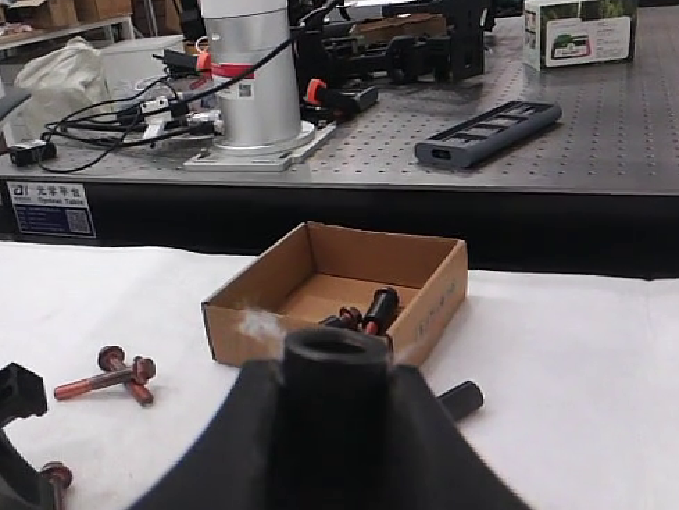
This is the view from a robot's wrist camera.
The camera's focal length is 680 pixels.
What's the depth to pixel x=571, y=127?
30.0 in.

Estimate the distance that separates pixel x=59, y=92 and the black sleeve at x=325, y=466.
137.3 in.

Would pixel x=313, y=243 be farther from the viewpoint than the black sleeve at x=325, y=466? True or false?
True.

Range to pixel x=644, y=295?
20.7 in.

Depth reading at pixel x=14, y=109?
80.6 in.

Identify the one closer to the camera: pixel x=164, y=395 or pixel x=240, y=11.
Pixel x=164, y=395.

